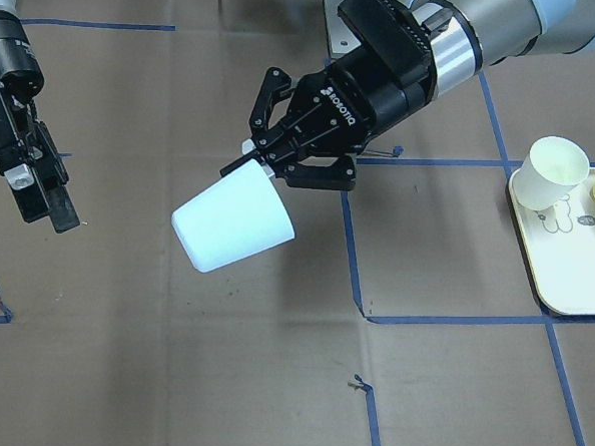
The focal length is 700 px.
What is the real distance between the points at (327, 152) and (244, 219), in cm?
9.3
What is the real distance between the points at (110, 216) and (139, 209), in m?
0.041
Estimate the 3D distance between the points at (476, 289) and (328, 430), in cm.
27.3
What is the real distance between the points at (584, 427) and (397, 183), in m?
0.376
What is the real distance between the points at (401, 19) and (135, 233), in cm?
49.0
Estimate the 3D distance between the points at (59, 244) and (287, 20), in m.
0.507
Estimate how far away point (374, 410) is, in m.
0.809
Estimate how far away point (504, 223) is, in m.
0.944
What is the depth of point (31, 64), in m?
0.564
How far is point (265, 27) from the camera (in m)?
1.098
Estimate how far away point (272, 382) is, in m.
0.824
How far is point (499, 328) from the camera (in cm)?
86.9
